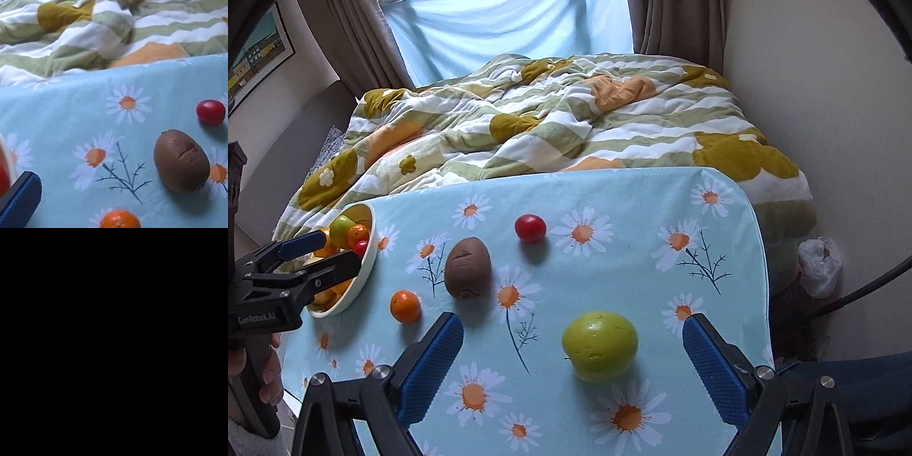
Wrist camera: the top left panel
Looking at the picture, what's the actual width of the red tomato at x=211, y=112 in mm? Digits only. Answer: 35
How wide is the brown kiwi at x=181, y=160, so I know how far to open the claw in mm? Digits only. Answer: 48
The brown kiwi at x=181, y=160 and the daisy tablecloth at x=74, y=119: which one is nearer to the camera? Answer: brown kiwi
